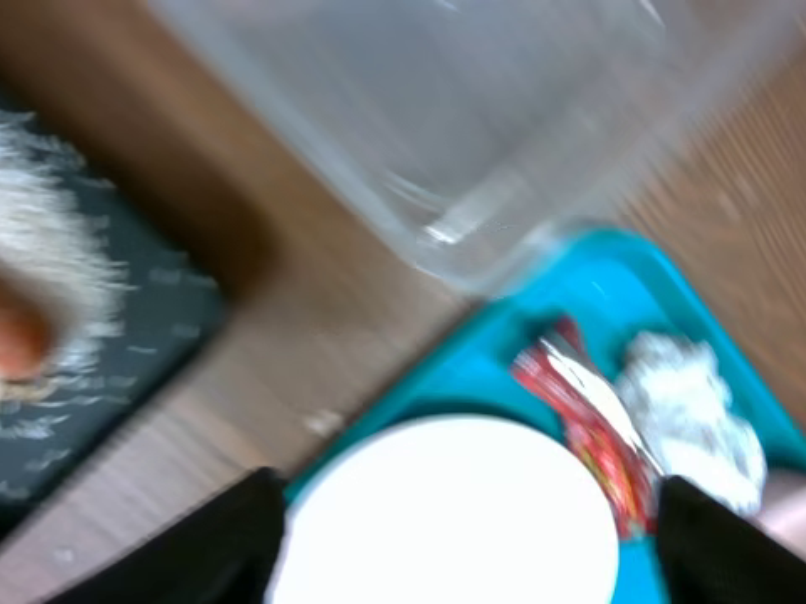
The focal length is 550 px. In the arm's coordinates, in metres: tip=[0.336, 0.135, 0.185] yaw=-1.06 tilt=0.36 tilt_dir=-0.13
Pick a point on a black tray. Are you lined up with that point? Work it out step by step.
Black tray: pixel (9, 453)
Going straight down, the gripper lands at: (388, 306)
Error right in the picture ≈ -0.178 m
Error up in the picture ≈ -0.063 m
Picture right, in the arm's axes = (cos(yaw), sin(yaw)) = (cos(-1.06), sin(-1.06)) = (0.489, -0.872)
Picture up, in the arm's axes = (-sin(yaw), cos(yaw)) = (0.872, 0.489)
Move = error right * picture right + error up * picture up = -0.178 * (0.489, -0.872) + (-0.063) * (0.872, 0.489) = (-0.142, 0.124) m
New position = tip + move = (0.336, 0.135) + (-0.142, 0.124) = (0.194, 0.259) m
Distance to move = sqrt((-0.142)^2 + 0.124^2) = 0.189 m
Lined up (within 0.02 m)? 0.189 >= 0.02, so no
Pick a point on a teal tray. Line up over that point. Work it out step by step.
Teal tray: pixel (613, 284)
Going straight down, the gripper lands at: (388, 306)
Error right in the picture ≈ 0.123 m
Error up in the picture ≈ 0.010 m
Picture right, in the arm's axes = (cos(yaw), sin(yaw)) = (cos(-1.06), sin(-1.06)) = (0.489, -0.872)
Picture up, in the arm's axes = (-sin(yaw), cos(yaw)) = (0.872, 0.489)
Move = error right * picture right + error up * picture up = 0.123 * (0.489, -0.872) + 0.010 * (0.872, 0.489) = (0.069, -0.102) m
New position = tip + move = (0.336, 0.135) + (0.069, -0.102) = (0.405, 0.033) m
Distance to move = sqrt(0.069^2 + (-0.102)^2) = 0.123 m
Already lined up (within 0.02 m)? 0.123 >= 0.02, so no
